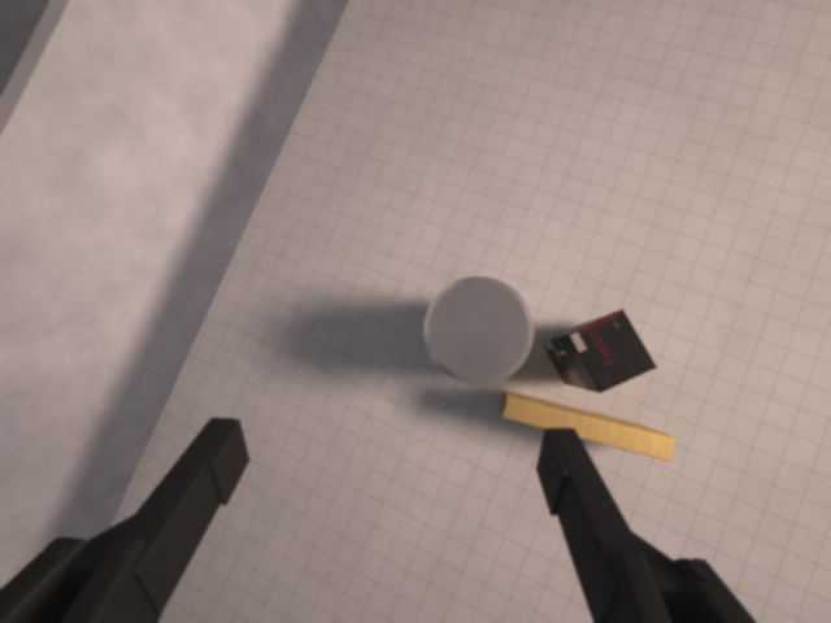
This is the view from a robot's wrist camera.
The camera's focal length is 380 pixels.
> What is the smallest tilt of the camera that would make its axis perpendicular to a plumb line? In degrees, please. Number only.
79
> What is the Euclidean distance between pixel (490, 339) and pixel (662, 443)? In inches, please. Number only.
6
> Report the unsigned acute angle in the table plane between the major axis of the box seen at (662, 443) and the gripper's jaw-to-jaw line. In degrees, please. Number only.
12
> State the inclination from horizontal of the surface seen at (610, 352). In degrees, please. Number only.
0
